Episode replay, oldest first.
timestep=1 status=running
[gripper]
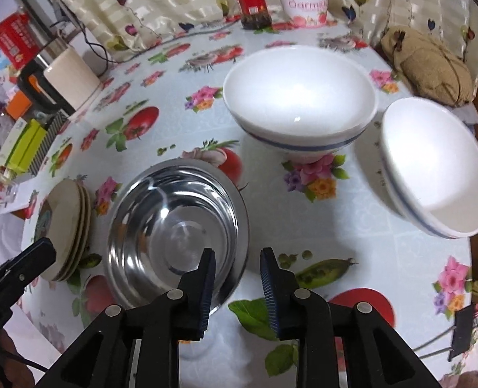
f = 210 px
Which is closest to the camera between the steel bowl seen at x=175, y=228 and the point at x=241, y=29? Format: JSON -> {"value": "steel bowl seen at x=175, y=228"}
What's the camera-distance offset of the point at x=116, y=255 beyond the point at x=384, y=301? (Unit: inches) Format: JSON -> {"value_in": 1.4}
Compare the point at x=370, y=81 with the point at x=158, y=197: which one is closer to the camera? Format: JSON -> {"value": "point at x=370, y=81"}
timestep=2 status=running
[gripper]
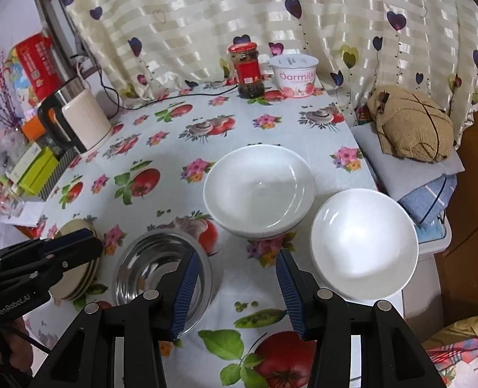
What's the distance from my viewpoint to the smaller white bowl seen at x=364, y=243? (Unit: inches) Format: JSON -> {"value_in": 7.4}
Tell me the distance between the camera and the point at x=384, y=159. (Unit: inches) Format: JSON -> {"value_in": 18.1}
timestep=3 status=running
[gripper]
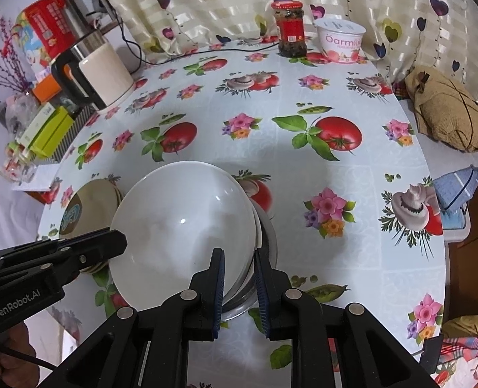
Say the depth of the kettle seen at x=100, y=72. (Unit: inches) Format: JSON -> {"value_in": 14.7}
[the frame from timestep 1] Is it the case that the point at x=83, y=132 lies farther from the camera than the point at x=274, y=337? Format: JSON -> {"value": true}
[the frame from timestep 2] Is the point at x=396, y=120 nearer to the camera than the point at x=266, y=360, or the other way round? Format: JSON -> {"value": "point at x=266, y=360"}
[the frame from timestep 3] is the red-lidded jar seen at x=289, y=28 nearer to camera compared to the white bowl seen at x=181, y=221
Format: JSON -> {"value": false}
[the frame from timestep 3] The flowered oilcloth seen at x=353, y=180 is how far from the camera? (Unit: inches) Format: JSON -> {"value_in": 8.5}
